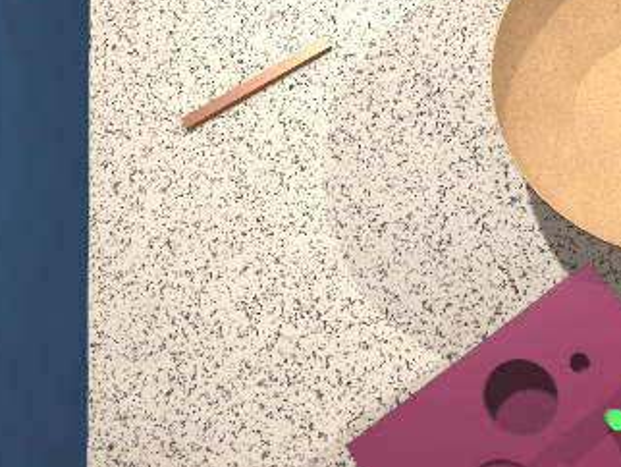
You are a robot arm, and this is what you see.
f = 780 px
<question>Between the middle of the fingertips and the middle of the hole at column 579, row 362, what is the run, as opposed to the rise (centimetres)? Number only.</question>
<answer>7.2</answer>
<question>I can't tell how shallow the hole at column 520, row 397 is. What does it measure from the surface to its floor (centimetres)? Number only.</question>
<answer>3.1</answer>
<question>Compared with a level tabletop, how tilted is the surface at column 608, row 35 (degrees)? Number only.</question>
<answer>41</answer>
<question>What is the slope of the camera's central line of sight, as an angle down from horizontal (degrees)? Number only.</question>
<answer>71</answer>
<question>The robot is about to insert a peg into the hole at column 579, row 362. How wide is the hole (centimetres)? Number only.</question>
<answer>1.3</answer>
